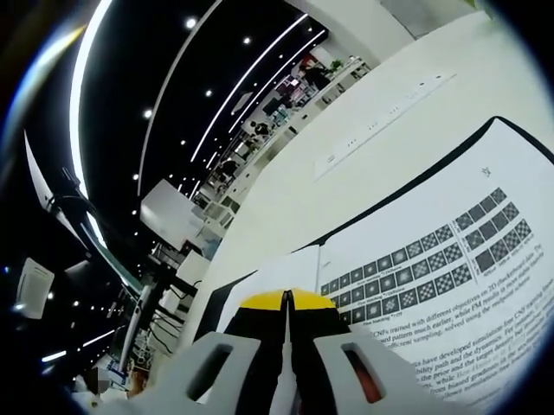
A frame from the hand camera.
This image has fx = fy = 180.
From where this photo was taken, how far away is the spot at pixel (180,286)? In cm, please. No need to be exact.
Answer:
48 centimetres
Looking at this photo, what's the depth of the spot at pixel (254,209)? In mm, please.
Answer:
567 millimetres
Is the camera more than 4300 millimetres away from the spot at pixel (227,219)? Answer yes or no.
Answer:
no
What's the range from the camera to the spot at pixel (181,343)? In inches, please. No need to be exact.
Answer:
13 inches
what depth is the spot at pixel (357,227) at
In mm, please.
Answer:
155 millimetres
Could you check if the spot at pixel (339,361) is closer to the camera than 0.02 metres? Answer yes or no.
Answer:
no
